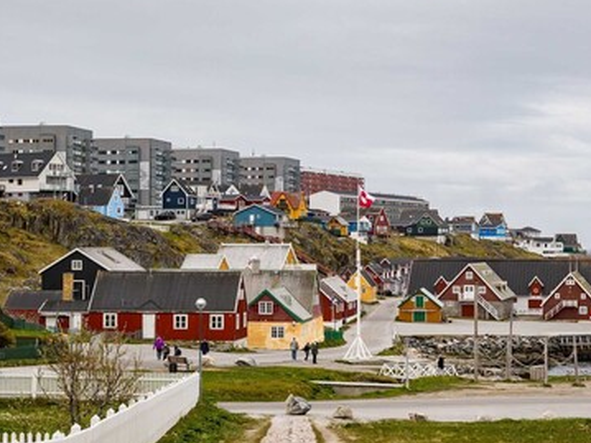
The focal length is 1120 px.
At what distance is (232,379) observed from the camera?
2389 inches

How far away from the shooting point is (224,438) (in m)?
35.2

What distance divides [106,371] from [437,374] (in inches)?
1746

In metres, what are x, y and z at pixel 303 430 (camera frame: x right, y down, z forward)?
(0.28, 7.17, 38.36)

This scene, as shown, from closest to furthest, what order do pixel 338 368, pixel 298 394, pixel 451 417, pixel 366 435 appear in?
pixel 366 435
pixel 451 417
pixel 298 394
pixel 338 368

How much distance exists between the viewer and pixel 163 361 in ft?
237

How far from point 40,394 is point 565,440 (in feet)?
71.8

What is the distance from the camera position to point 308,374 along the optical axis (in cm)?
6758

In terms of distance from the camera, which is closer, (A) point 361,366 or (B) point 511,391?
(B) point 511,391

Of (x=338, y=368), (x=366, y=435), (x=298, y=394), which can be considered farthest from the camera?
(x=338, y=368)

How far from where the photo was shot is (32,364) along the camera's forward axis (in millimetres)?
64865

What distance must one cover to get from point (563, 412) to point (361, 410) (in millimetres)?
8918

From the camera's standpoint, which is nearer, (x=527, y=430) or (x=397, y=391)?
(x=527, y=430)

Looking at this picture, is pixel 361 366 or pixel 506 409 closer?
pixel 506 409

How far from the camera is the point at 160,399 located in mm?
30745

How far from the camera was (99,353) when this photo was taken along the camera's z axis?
35877mm

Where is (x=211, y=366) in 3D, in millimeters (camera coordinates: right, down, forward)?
(-5271, 9136, 70972)

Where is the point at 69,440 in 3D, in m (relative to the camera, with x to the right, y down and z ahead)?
(-3.81, 3.71, 19.21)

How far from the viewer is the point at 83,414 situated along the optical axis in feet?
114

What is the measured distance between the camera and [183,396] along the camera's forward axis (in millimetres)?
37641

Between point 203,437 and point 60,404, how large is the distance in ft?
31.9

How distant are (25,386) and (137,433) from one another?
19532 millimetres

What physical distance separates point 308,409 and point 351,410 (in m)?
2.55
